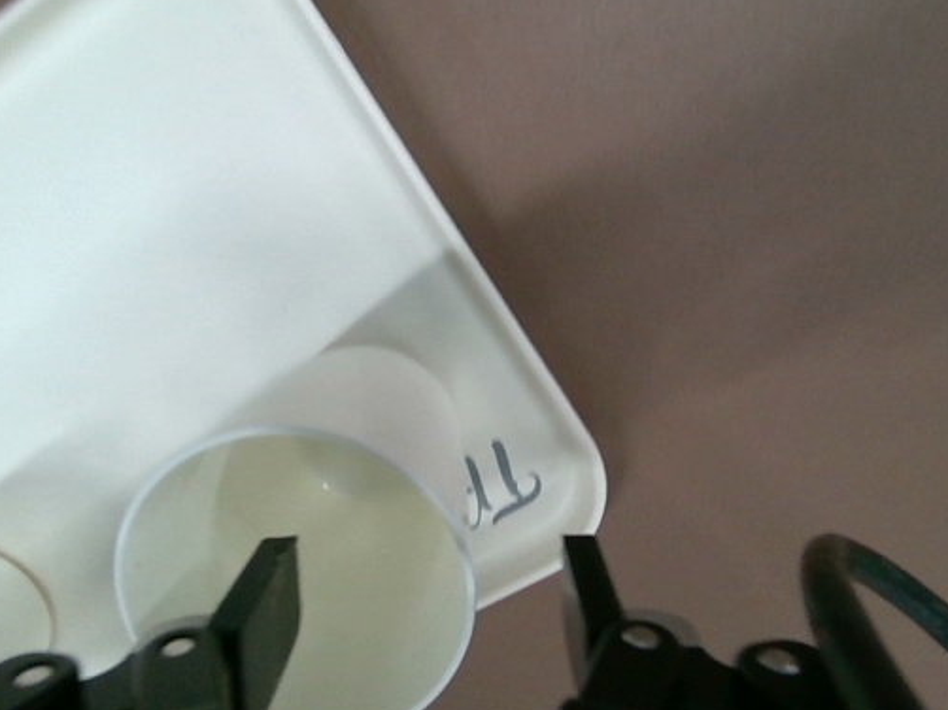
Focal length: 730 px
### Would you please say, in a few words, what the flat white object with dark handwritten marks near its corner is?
A white tray

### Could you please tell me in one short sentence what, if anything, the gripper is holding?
The gripper does not appear to be holding anything.

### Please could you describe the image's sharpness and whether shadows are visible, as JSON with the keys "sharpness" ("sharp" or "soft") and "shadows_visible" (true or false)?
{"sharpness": "soft", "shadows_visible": true}

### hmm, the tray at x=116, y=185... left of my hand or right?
Left

